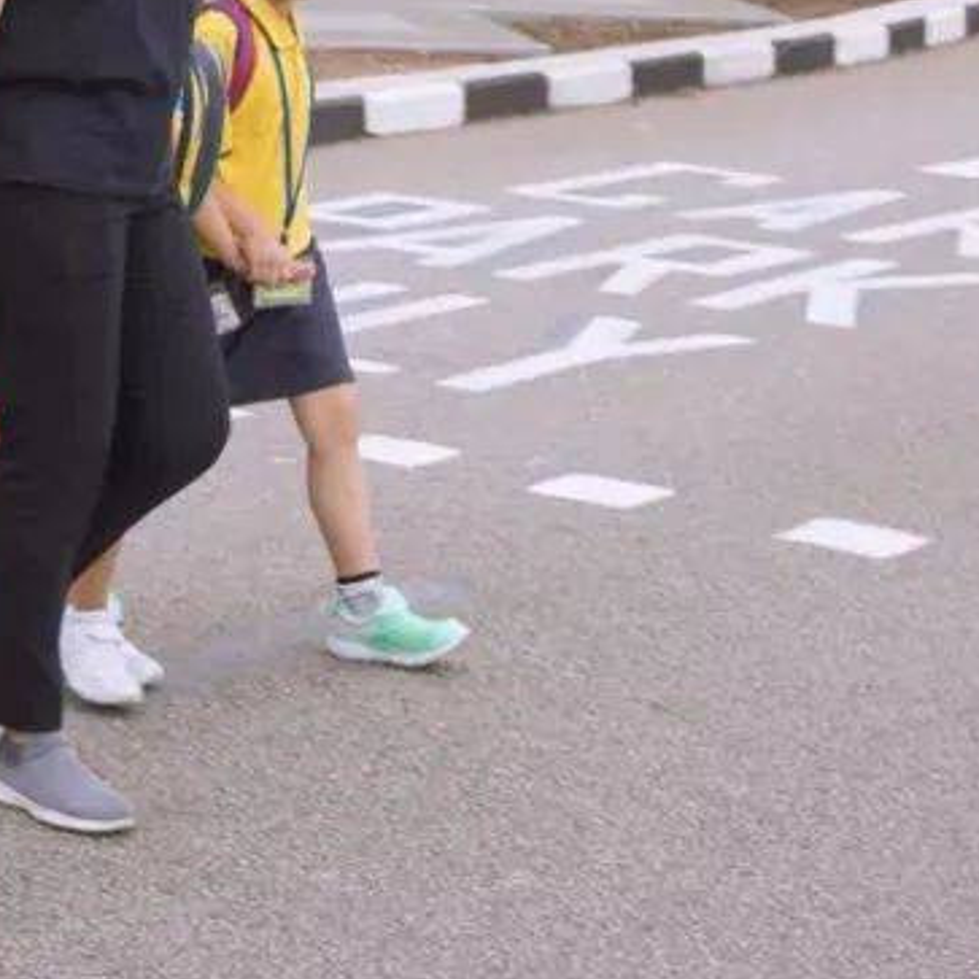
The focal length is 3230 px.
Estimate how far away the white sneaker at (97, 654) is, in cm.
492.2
